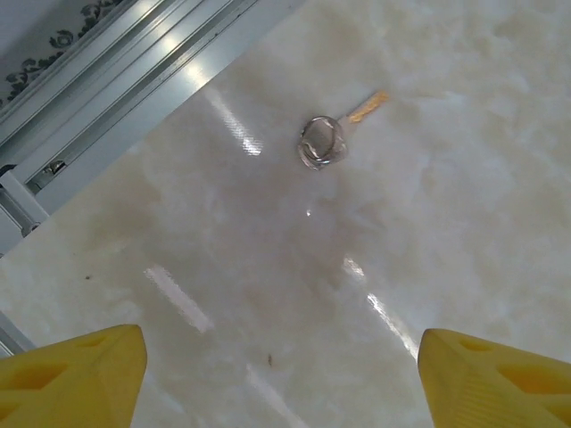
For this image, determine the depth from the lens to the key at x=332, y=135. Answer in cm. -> 17.9 cm
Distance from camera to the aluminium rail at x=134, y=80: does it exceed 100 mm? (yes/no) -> yes
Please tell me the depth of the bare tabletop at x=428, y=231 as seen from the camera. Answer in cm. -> 18.7 cm
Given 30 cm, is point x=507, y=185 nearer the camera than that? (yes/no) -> yes
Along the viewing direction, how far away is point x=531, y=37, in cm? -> 17.5 cm
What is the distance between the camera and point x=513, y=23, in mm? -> 174 mm
